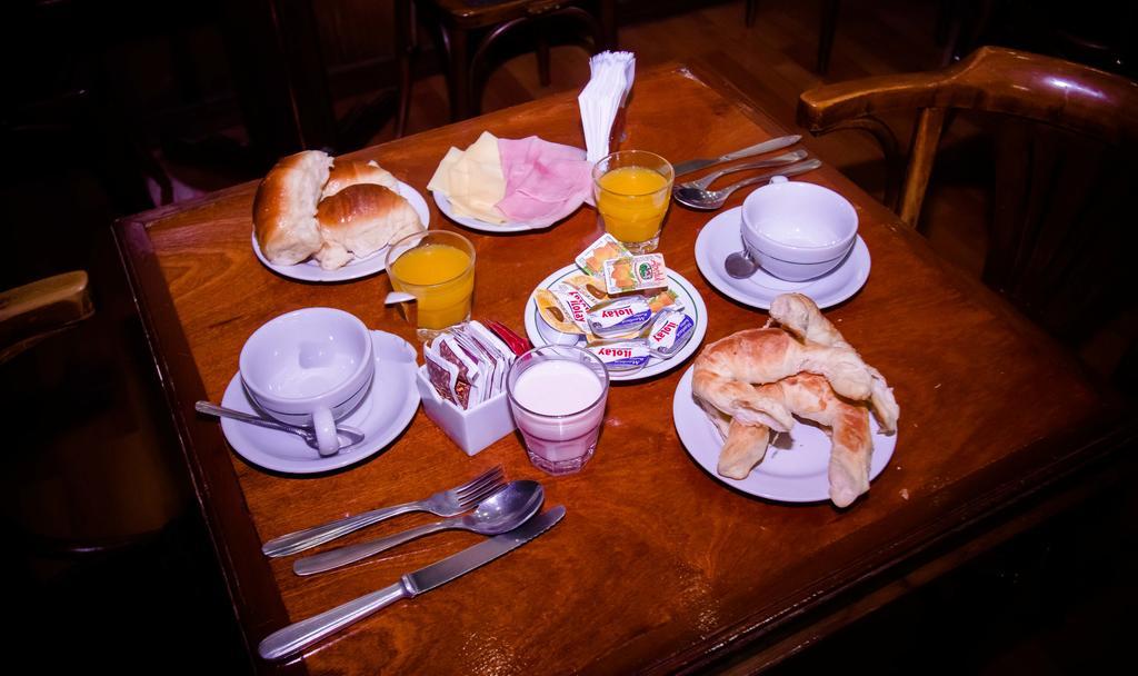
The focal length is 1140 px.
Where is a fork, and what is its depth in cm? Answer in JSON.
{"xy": [363, 519], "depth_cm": 73.3}
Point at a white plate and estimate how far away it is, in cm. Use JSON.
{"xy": [780, 460], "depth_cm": 76.0}
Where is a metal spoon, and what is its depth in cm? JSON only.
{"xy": [475, 522], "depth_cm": 73.3}
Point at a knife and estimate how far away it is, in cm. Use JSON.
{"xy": [406, 587], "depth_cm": 69.9}
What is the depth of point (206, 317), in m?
0.89
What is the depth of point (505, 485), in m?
0.75
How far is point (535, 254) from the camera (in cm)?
93.2
